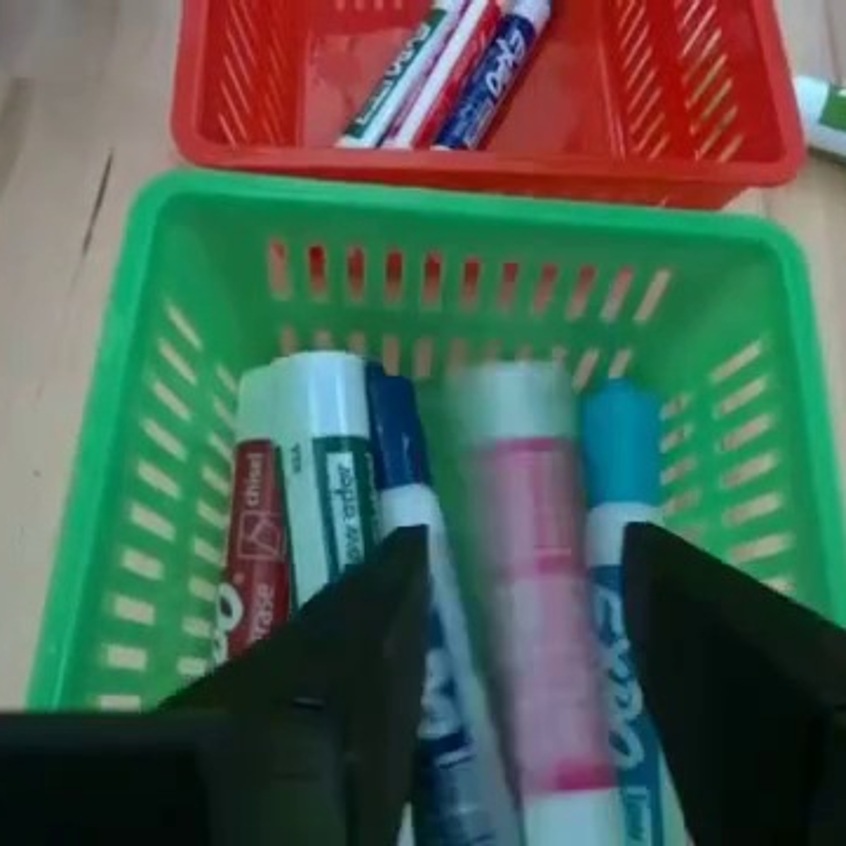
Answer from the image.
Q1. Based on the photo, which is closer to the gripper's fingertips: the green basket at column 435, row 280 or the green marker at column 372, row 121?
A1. The green basket.

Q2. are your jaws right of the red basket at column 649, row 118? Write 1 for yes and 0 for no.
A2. 0

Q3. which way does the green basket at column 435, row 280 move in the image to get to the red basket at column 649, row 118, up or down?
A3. Up.

